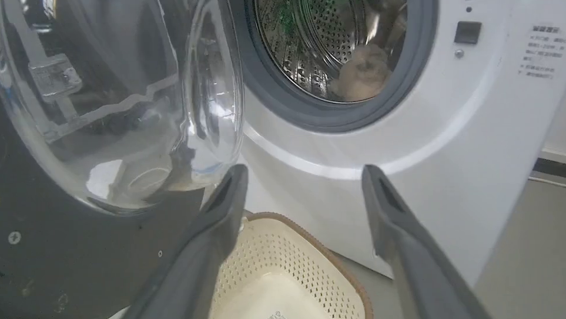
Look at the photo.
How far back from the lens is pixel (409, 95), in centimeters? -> 36.3 centimeters
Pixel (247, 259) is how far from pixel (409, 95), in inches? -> 17.5 inches
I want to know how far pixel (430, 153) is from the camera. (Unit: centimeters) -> 36.8 centimeters
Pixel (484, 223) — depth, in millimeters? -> 371 millimeters
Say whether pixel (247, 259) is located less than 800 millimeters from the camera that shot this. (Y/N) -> Y
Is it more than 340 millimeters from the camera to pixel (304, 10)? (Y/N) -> Y
